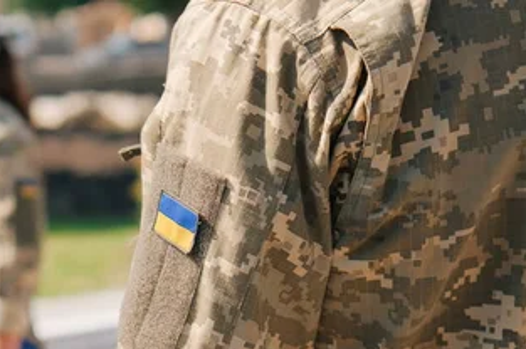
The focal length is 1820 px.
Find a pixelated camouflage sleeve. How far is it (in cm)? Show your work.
Pixel: (10, 235)
Endpoints: (5, 333), (17, 133)
Size in pixels = √((17 - 5)² + (333 - 133)²) = 200 px
Actual size ≈ 48.3 cm
Distance from the camera = focal length × actual size / size in pixels = 1820 × 48.3 / 200 = 439.5 cm
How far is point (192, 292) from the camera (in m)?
2.610
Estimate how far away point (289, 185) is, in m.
2.557
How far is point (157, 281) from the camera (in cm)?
264.4
